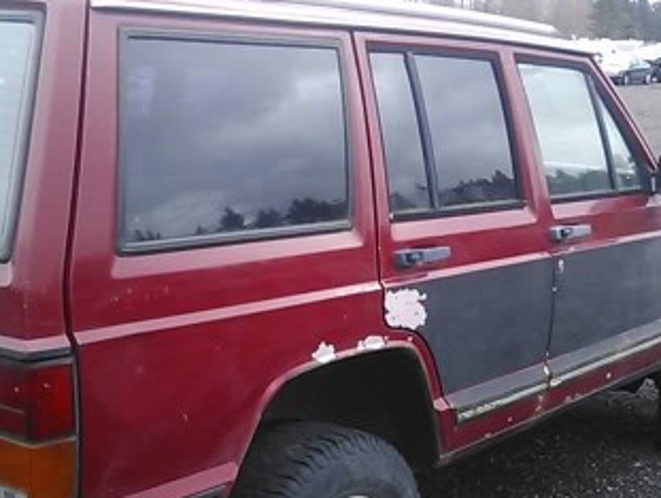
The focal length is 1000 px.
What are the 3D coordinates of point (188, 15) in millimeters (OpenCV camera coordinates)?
(-346, -559, 2459)

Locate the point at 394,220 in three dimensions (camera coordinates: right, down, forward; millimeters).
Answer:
(181, -80, 2922)

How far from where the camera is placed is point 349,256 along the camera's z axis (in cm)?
273

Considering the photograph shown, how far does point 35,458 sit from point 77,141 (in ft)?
2.23

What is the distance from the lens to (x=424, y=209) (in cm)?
305

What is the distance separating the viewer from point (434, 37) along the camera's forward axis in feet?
10.7

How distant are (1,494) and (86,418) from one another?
0.25 meters

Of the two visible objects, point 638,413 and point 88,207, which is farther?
point 638,413

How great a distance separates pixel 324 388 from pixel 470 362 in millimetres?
528

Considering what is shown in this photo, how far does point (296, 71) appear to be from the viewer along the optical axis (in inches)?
108

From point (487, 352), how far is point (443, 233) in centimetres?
45

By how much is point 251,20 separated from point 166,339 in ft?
2.93

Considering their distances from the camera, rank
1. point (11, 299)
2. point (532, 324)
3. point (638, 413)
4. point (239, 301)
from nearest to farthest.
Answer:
point (11, 299) < point (239, 301) < point (532, 324) < point (638, 413)

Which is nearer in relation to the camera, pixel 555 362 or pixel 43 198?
pixel 43 198

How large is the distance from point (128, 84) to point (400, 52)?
1.08 metres

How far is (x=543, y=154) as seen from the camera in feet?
11.9

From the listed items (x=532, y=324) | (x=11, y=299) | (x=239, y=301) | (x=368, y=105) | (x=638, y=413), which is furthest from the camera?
(x=638, y=413)

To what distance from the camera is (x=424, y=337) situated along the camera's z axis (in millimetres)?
2961

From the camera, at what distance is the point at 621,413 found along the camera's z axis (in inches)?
211

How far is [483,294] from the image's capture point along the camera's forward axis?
3.19 metres

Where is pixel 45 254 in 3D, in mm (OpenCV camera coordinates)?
(-590, 9, 2040)

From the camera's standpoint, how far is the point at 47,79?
215 centimetres

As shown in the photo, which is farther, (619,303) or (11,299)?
(619,303)
